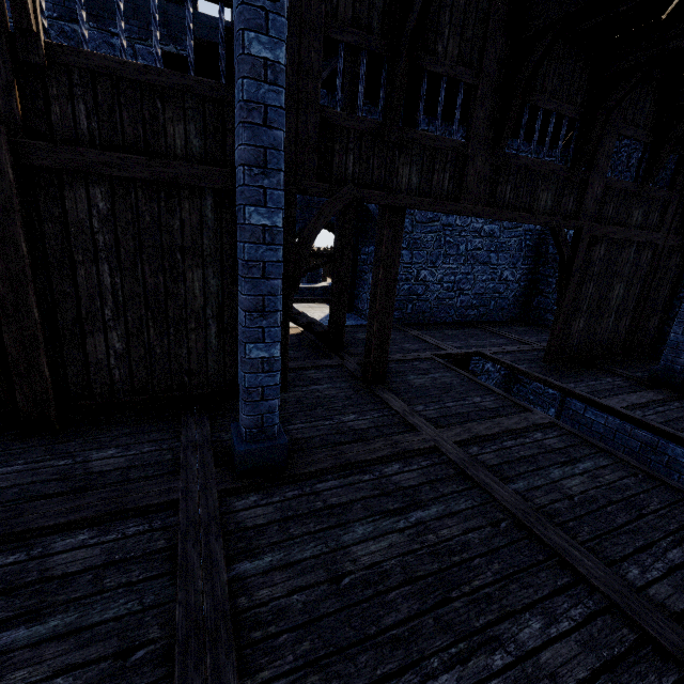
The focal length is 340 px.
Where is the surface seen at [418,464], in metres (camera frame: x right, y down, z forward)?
(0.90, 1.45, 4.04)

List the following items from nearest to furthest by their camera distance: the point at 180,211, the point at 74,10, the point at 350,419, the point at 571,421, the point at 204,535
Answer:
the point at 204,535 → the point at 180,211 → the point at 350,419 → the point at 571,421 → the point at 74,10

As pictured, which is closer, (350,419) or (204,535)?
(204,535)

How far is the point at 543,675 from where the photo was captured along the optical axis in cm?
210

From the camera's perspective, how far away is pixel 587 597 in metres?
2.61

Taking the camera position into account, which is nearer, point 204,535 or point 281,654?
point 281,654

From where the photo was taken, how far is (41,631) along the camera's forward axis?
2127 mm

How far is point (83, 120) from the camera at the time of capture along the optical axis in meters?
3.54

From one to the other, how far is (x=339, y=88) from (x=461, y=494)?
511 centimetres

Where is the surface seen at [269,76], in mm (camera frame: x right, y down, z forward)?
(-566, -2084, 2684)

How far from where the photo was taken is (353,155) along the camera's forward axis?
4.72m

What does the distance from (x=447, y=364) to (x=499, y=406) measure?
1.85m

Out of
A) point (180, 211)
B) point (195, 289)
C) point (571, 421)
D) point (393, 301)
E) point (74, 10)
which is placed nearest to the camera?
point (180, 211)

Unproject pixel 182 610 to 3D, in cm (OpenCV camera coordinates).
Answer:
(-106, 179, 227)

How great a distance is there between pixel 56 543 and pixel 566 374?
8.75 m

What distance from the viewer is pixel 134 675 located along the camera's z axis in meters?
1.95

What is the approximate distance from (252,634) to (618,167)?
45.2 ft

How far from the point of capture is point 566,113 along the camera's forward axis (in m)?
5.93

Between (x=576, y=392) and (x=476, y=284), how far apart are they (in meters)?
6.04

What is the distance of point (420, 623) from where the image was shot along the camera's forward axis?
7.68ft

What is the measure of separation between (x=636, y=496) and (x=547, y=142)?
5.66 m

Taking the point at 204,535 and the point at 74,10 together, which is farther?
the point at 74,10

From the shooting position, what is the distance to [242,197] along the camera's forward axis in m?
2.88
